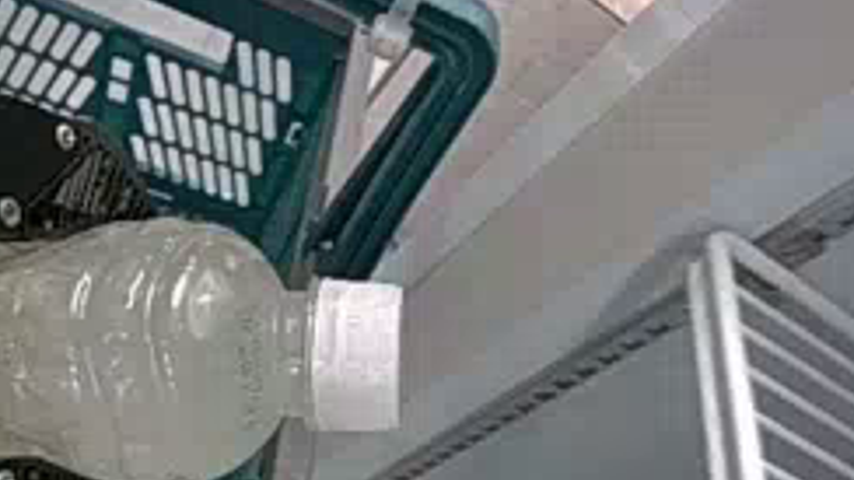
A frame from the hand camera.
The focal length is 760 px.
(1) open gripper how much for the white cap?
Solution: 1.7cm.
(2) From this vantage point, how far off is the white cap?
A) 15.2cm B) 29.7cm
Solution: A
(3) Report the longest visible dimension of the white cap.
A) 1.6cm B) 0.5cm C) 2.9cm D) 0.9cm
Solution: C
